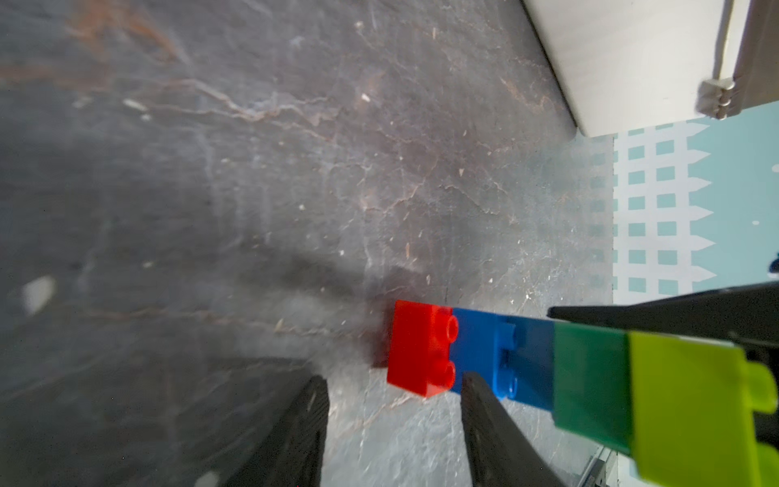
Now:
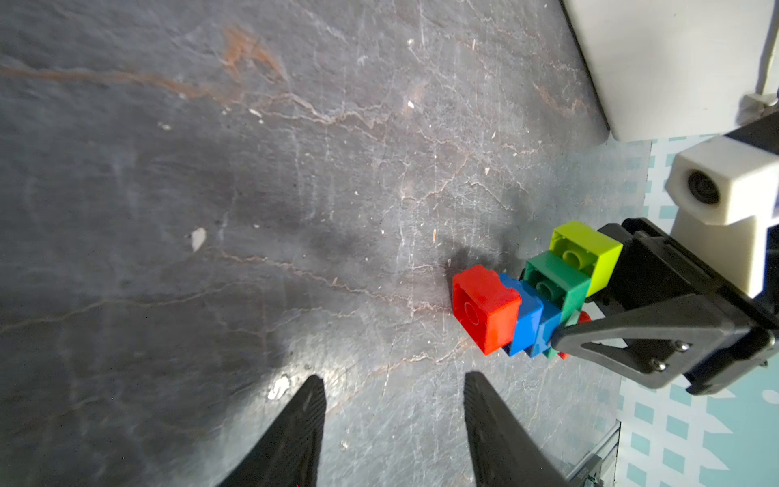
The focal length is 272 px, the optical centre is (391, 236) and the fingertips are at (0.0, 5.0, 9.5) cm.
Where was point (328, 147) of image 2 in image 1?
[256, 150]
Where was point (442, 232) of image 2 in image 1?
[417, 245]
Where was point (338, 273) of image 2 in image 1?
[284, 313]
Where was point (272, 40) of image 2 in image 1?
[158, 8]
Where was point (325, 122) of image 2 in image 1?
[249, 118]
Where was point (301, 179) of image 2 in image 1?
[218, 194]
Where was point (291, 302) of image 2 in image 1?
[214, 365]
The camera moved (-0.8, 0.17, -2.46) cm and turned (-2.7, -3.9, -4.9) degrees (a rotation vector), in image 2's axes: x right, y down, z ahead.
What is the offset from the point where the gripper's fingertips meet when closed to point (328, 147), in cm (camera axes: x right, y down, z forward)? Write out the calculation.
In image 1: (256, 150)
Lens distortion: small
With the camera's turn undone = (256, 150) rotated by (2.7, 3.9, 4.9) degrees = (284, 128)
Disparity in x = 284 − 328 = -44 px
Pixels from centre = 284 − 391 = -107 px
Depth = (focal length × move right − pixels from centre × move ahead) / disparity = (272 × (-0.8) − (-107) × (-2.46)) / (-44) = (-217.6 − 263.22) / (-44) = -480.82 / (-44) = 10.9 cm
Right of the camera ≈ -2.5 cm
Down from the camera ≈ -3.4 cm
Offset = (right, down, depth) − fingertips = (-2.5, -3.4, 10.9) − (0.0, 5.0, 9.5) = (-2.5, -8.4, 1.4) cm
Between the fingers? no
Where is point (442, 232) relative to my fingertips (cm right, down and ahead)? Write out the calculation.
In image 1: (417, 245)
Lens distortion: small
With the camera's turn undone = (417, 245) rotated by (2.7, 3.9, 4.9) degrees = (435, 235)
Disparity in x = 435 − 442 = -7 px, too small to triangulate
Depth by eye ≈ 16.0 cm
Right of the camera = (x − centre x) × depth / focal length = (442 − 391) × 16.0 / 272 = 3.0 cm
Down from the camera = (y − centre y) × depth / focal length = (232 − 236) × 16.0 / 272 = -0.2 cm
Offset = (right, down, depth) − fingertips = (3.0, -0.2, 16.0) − (0.0, 5.0, 9.5) = (3.0, -5.2, 6.5) cm
Between the fingers? no
